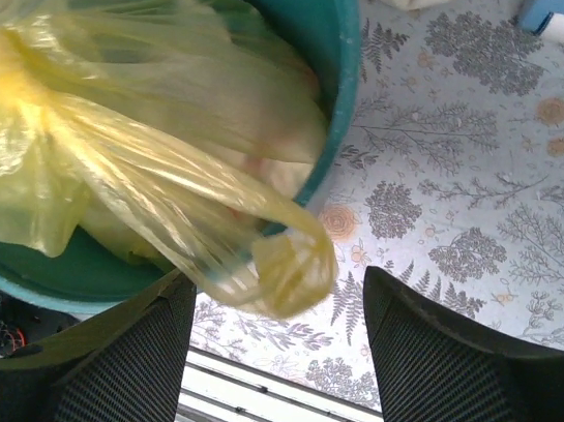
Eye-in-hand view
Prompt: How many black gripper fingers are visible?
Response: There are two black gripper fingers.

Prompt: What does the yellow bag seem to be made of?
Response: Thin, translucent plastic

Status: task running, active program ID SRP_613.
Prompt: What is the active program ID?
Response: The active program ID is SRP_613.

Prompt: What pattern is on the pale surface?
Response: Dark leafy, floral sprigs

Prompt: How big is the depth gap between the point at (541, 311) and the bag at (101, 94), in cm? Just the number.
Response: 22.4

